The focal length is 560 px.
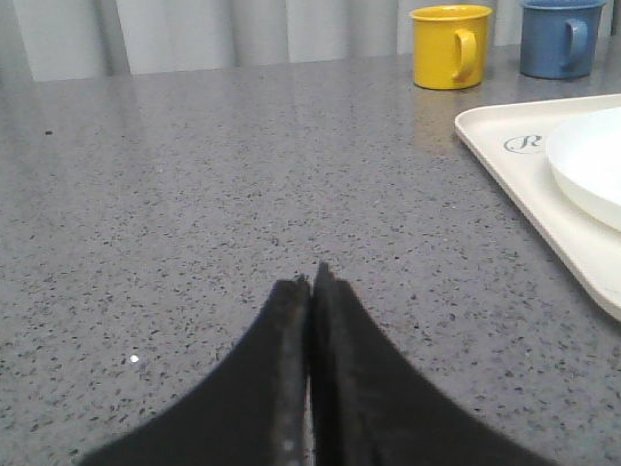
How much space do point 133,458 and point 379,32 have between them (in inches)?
27.71

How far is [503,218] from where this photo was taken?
31.3 centimetres

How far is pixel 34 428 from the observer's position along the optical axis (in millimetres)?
205

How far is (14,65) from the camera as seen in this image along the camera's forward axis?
698mm

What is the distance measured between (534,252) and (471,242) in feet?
0.100

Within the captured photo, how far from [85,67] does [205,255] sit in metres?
0.500

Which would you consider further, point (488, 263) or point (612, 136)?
point (612, 136)

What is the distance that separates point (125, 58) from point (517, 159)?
20.60 inches

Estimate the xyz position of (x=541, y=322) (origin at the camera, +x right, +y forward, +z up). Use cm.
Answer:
(9.5, 23.4, -3.7)

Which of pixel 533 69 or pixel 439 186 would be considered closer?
pixel 439 186

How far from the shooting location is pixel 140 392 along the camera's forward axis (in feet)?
0.712

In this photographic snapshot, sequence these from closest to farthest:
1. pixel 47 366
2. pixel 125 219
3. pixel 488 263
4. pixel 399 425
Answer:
pixel 399 425, pixel 47 366, pixel 488 263, pixel 125 219

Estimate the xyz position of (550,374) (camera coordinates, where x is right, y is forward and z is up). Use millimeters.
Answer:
(88, 210, -51)

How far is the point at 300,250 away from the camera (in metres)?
0.297

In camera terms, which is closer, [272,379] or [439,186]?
[272,379]

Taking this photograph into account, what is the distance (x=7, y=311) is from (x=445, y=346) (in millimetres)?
201

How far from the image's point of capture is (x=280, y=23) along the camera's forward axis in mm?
683

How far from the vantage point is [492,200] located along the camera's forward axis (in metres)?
0.334

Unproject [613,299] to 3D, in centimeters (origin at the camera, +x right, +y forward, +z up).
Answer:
(12.0, 22.5, -2.6)

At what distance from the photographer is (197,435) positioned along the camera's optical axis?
0.206ft

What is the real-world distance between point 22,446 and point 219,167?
244 millimetres

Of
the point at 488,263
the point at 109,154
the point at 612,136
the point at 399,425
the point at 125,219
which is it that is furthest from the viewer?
the point at 109,154

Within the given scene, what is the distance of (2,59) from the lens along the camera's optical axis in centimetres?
69.7
